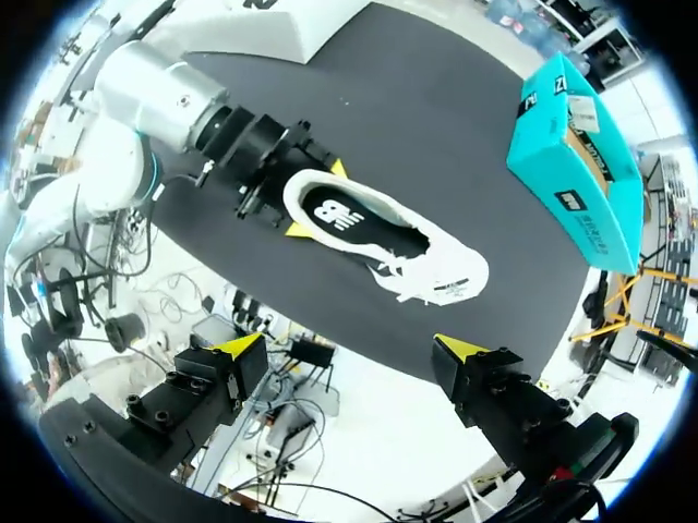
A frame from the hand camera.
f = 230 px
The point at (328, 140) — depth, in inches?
The depth is 12.7 inches.

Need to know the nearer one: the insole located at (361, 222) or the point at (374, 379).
The closer one is the insole located at (361, 222).

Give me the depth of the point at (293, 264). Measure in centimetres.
Estimated at 33.9 centimetres.

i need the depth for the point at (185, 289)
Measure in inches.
44.0 inches from the camera.

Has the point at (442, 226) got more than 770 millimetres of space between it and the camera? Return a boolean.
false

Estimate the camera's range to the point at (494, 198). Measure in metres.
Estimated at 0.332 metres.

